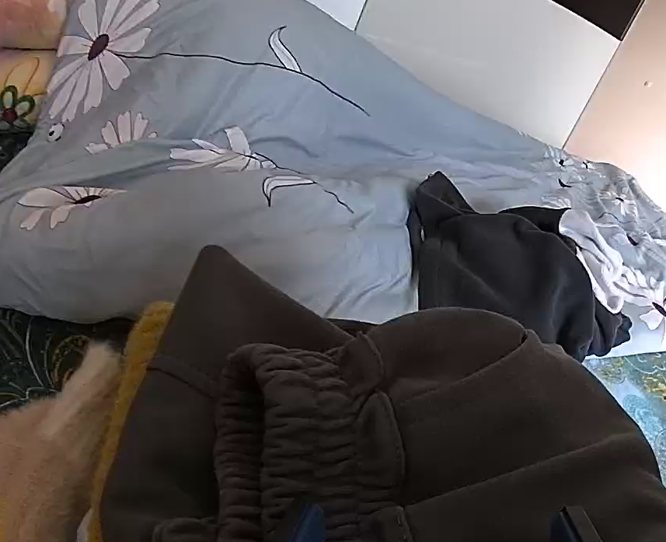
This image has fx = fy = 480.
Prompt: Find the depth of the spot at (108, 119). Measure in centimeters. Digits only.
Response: 57.2

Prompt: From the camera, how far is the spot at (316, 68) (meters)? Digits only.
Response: 0.716

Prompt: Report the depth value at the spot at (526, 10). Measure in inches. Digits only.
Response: 54.3

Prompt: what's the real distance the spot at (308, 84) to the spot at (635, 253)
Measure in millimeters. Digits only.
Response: 711

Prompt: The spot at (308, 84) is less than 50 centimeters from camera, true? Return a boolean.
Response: False

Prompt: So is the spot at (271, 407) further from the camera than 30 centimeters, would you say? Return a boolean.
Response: False

